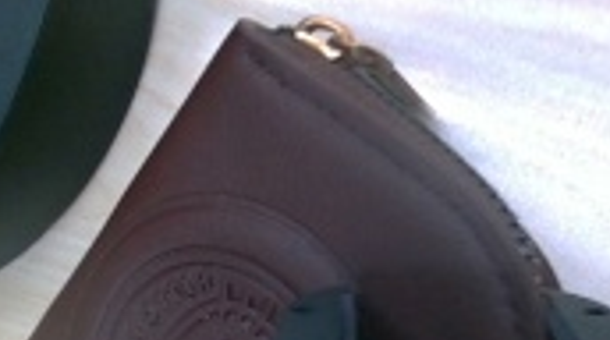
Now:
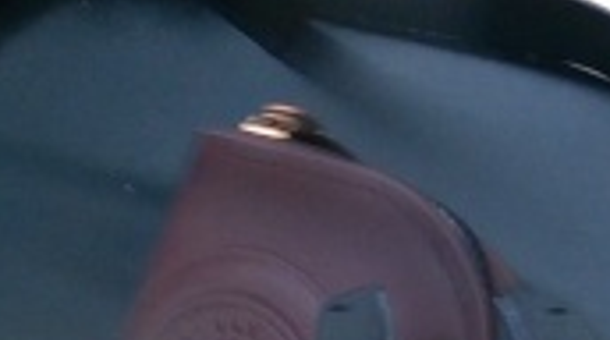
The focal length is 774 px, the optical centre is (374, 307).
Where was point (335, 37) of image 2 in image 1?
out of view
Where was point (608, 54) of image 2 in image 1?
out of view
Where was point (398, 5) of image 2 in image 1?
out of view
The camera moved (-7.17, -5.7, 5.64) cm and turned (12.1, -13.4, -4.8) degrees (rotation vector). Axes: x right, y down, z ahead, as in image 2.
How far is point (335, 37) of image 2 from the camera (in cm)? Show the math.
Same point in image 1: out of view, so can't triangulate
Estimated depth ≈ 18.8 cm
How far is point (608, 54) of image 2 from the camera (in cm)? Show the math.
Same point in image 1: out of view, so can't triangulate
Estimated depth ≈ 14.3 cm
